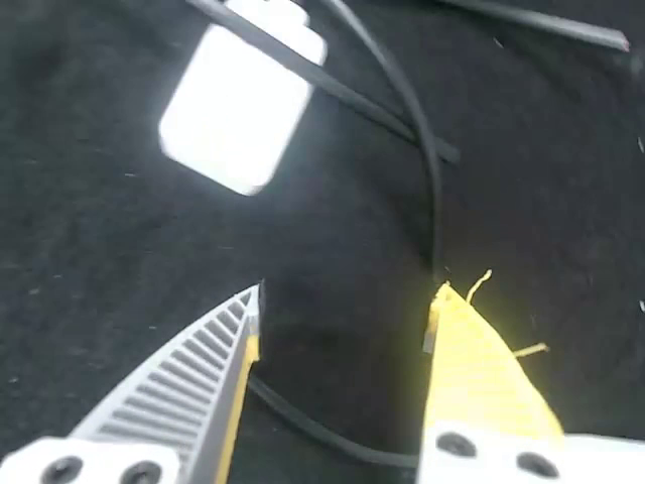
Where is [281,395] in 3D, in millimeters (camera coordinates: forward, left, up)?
(147, 9, -51)

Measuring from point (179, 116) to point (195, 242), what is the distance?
3.7 cm

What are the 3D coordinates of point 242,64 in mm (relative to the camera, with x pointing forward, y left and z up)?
(135, 20, 50)

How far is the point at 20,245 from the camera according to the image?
129mm

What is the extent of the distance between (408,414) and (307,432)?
0.117 feet

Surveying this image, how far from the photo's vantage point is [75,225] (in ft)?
0.44

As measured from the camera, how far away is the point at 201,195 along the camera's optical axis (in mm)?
142

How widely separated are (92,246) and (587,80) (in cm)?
19.5

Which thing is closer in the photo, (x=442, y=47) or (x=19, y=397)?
(x=19, y=397)

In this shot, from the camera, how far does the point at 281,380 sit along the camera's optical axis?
147mm

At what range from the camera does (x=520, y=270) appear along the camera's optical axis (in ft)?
0.56

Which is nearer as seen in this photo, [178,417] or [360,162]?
[178,417]

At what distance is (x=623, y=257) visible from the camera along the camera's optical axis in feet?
0.61

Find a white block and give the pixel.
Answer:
[239,107]

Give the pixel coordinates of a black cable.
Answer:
(419, 118)

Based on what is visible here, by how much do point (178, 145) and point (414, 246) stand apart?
84 millimetres

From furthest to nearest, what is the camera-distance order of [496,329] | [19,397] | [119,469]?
[496,329], [19,397], [119,469]

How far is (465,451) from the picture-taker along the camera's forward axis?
0.07 m

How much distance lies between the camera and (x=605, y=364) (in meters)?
0.18
